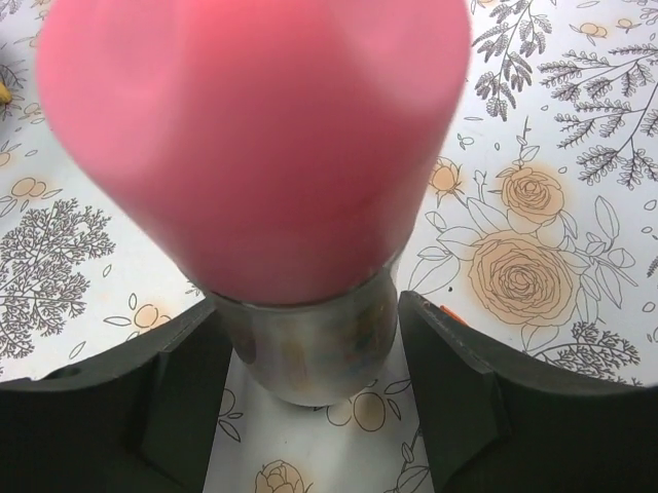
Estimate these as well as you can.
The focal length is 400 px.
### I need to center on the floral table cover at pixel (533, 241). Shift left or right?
right

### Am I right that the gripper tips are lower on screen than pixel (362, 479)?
no

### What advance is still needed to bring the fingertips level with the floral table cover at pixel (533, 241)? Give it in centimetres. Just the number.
2.6

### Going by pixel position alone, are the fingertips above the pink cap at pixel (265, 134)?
no

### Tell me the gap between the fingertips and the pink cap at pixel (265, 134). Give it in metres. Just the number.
0.107

